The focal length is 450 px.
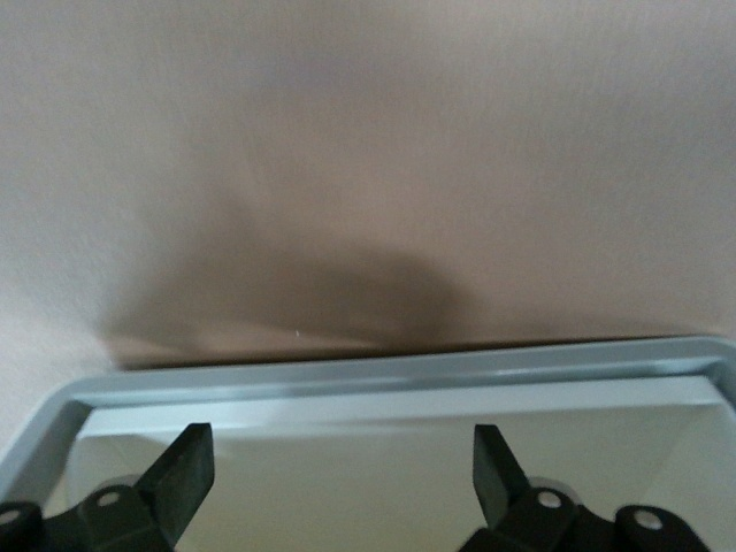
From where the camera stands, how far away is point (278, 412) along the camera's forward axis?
178mm

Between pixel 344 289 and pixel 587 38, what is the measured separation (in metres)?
0.11

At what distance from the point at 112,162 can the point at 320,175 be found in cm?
6.5

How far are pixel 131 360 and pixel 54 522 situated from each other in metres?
0.10

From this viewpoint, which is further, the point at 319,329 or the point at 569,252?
the point at 319,329

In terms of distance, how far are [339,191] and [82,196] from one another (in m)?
0.09

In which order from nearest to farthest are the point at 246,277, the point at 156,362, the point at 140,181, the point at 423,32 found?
the point at 423,32, the point at 140,181, the point at 246,277, the point at 156,362

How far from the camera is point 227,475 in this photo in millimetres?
204

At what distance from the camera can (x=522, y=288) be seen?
0.540 ft

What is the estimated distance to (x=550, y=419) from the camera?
0.577ft

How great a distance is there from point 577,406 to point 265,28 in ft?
0.55

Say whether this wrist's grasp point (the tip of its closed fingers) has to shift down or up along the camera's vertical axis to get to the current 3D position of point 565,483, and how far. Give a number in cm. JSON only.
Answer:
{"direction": "down", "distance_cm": 3.4}

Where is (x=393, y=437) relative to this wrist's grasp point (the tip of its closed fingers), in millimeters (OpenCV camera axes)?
(20, 3, 21)

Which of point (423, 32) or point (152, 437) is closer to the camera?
point (423, 32)

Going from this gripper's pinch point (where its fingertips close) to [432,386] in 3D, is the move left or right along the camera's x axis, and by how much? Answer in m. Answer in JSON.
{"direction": "right", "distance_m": 0.035}

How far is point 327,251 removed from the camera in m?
0.16

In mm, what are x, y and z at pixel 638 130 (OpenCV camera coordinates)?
(76, -43, 126)

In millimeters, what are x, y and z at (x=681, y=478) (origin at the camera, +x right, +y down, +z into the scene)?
(138, 88, 196)

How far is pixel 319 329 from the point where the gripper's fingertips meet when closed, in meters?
0.05

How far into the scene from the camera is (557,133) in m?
0.13

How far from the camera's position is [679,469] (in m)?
0.19

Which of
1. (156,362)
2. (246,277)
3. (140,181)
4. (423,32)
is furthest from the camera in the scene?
(156,362)

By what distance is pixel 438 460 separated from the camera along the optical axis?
0.651ft

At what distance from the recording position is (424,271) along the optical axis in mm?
161

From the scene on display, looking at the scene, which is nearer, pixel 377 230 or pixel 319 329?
pixel 377 230

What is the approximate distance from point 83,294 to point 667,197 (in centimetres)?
21.0

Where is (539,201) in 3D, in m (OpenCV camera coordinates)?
(0.054, -0.025, 0.141)
